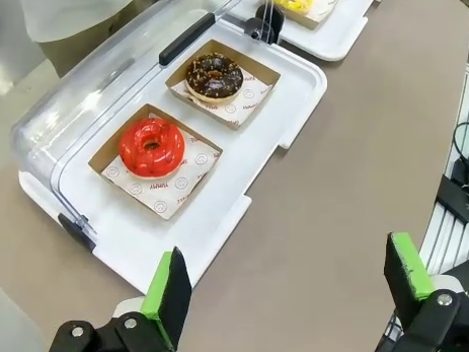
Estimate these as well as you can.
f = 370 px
I'm curious how wide the red-glazed donut at (151, 146) is.
a) 9.1 cm
b) 4.5 cm
c) 18.4 cm
d) 37.2 cm
a
The chocolate donut at (215, 78) width?
a) 8.9 cm
b) 4.2 cm
a
quick check: the chocolate donut at (215, 78) or the white tray at (131, 238) closer to cam?
a) the chocolate donut
b) the white tray
b
